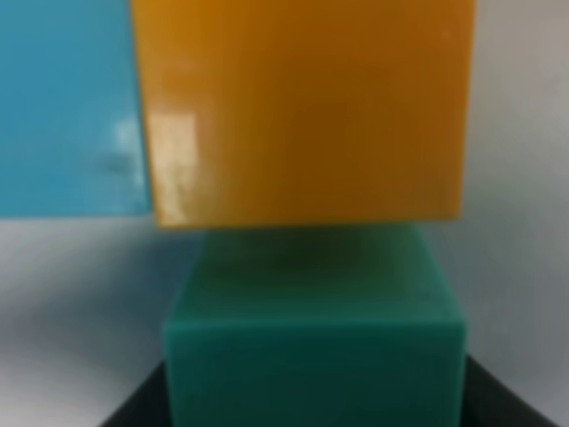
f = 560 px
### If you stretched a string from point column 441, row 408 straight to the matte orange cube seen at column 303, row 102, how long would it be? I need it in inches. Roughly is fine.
2

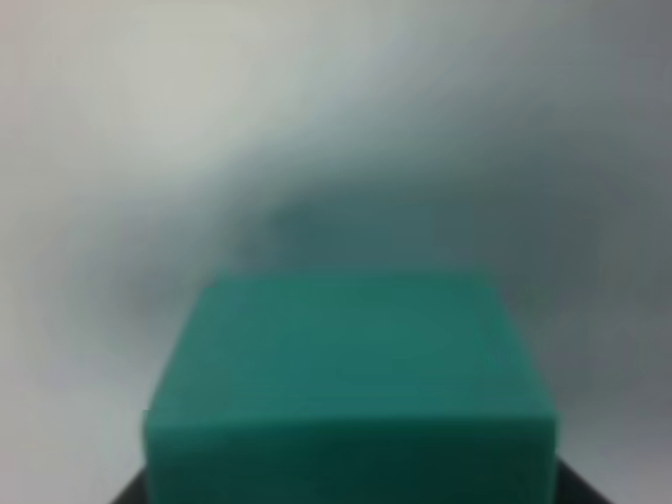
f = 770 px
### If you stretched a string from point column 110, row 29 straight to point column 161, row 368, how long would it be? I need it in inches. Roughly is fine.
2

